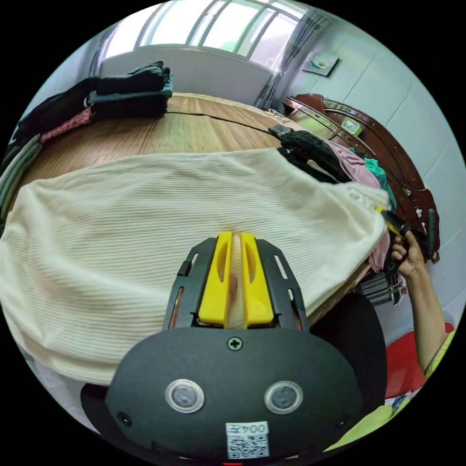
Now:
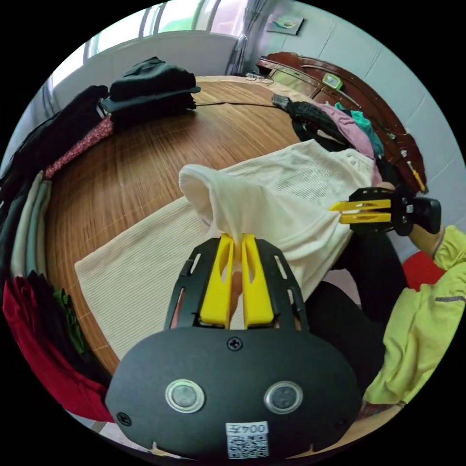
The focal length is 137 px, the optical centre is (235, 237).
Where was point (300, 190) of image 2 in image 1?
[183, 212]
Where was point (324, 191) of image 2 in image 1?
[252, 228]
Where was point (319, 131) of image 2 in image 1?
[310, 161]
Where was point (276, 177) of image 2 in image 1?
[148, 183]
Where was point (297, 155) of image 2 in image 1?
[228, 162]
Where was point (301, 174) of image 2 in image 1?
[210, 189]
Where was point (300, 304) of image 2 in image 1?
on the gripper
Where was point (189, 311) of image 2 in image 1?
on the gripper
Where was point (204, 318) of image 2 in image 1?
on the gripper
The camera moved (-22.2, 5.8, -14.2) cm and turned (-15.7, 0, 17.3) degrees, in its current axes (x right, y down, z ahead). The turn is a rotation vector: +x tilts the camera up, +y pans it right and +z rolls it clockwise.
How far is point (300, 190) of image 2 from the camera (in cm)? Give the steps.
In image 1: (183, 212)
Lens distortion: too large to triangulate
Estimated depth ~ 28.5 cm
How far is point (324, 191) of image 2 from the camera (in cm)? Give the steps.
In image 1: (252, 228)
Lens distortion: too large to triangulate
Estimated depth ~ 30.5 cm
